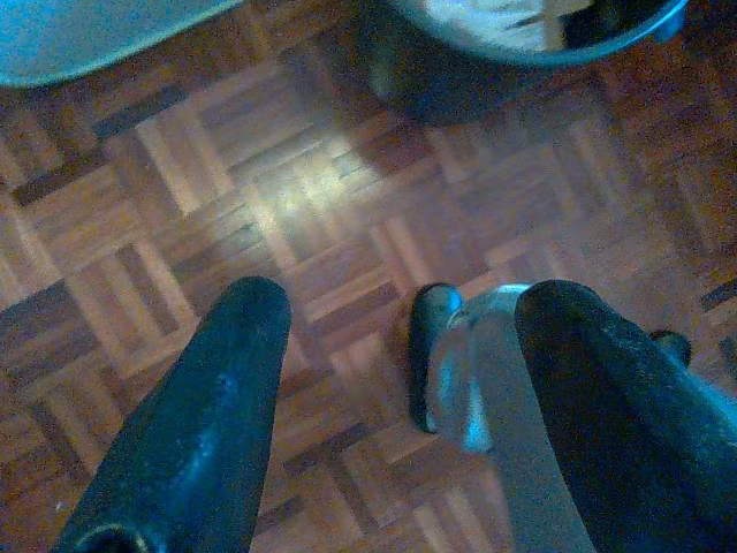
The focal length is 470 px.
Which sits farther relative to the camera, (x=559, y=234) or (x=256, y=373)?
(x=559, y=234)

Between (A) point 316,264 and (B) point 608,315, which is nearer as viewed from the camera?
(B) point 608,315

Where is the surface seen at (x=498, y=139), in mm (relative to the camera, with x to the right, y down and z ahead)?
(169, -181, 597)

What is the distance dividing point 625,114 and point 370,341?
455 millimetres

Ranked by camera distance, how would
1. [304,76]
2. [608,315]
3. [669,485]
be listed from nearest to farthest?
1. [669,485]
2. [608,315]
3. [304,76]

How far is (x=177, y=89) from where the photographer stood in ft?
1.884

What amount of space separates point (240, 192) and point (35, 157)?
0.256 m

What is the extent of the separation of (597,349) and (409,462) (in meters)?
0.605

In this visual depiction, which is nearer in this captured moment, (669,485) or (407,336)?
(669,485)

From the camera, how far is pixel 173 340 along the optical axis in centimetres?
60.1

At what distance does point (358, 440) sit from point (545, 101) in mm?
508

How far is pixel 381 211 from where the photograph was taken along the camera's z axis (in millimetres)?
604

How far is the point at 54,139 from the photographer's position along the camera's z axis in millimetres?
574

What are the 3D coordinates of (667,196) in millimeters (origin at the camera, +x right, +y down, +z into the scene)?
(406, -113, 619)

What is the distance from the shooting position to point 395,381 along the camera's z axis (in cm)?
61.6

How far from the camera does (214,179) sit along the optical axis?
0.589 metres

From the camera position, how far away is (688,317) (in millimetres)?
633

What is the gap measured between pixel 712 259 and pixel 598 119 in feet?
0.824

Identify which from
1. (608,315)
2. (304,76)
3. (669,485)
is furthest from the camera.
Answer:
(304,76)

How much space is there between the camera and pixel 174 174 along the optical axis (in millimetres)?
586

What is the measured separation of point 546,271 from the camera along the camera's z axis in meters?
0.616

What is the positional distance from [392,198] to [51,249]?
0.439 meters

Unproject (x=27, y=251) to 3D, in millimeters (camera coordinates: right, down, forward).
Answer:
(-430, -36, 585)
